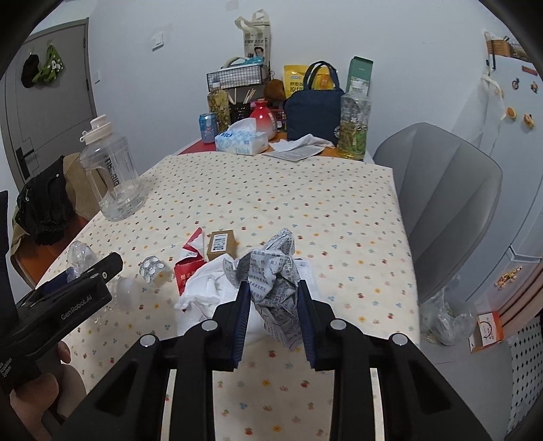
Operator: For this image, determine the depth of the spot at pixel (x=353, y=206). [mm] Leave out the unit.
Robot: 368
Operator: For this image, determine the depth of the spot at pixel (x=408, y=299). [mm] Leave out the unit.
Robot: 218
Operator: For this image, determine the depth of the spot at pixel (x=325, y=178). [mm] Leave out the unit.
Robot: 445
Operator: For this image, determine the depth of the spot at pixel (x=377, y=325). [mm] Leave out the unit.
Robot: 199
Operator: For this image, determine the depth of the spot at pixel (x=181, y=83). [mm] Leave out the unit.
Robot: 830
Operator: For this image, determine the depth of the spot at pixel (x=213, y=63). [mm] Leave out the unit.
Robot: 736
